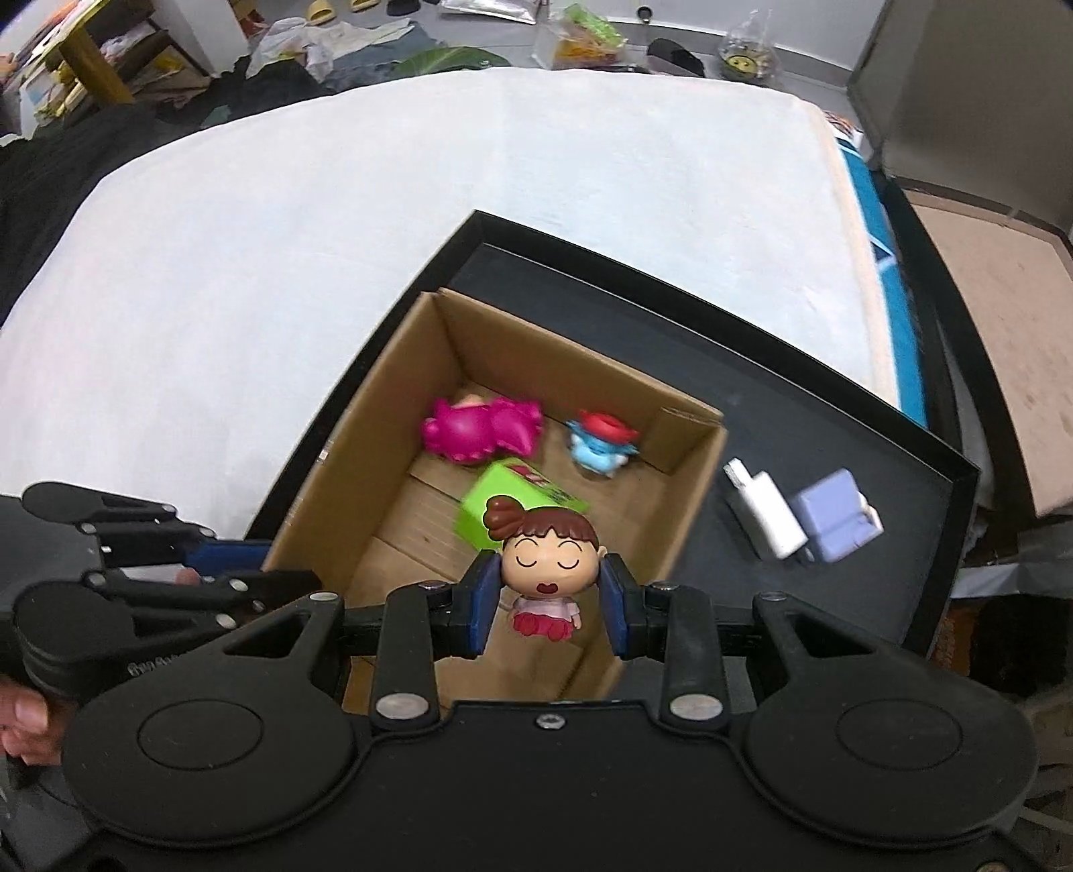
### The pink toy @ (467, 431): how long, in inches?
The longest measurement of the pink toy @ (467, 431) is around 3 in.

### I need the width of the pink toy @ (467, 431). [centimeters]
A grasp on the pink toy @ (467, 431) requires a jaw opening of about 3 cm.

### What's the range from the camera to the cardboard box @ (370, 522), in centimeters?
The estimated depth of the cardboard box @ (370, 522) from the camera is 28 cm.

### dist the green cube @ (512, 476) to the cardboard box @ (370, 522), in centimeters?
Measured point to point, the green cube @ (512, 476) and the cardboard box @ (370, 522) are 10 cm apart.

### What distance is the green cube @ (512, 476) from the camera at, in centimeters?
Relative to the camera, the green cube @ (512, 476) sits at a depth of 25 cm.

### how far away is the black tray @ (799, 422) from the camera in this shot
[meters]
Relative to the camera, the black tray @ (799, 422) sits at a depth of 0.31 m.

